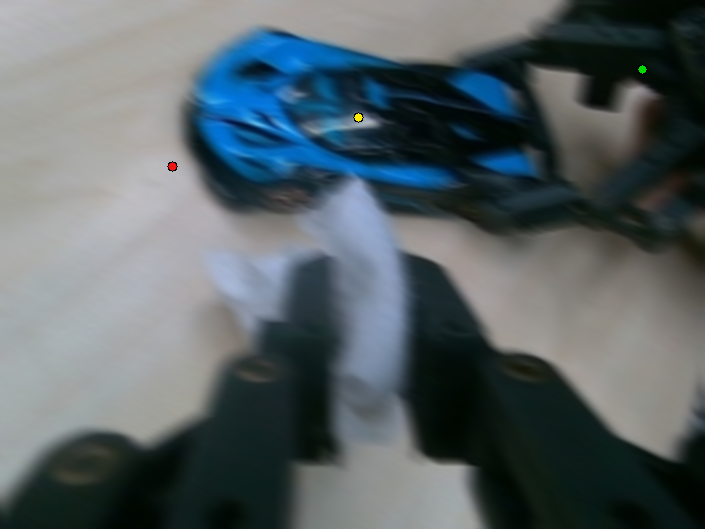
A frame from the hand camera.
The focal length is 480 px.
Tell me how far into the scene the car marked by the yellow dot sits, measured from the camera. 17.8cm
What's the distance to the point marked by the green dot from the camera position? 21.1cm
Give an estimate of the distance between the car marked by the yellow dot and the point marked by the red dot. 7.0cm
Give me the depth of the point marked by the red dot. 16.8cm
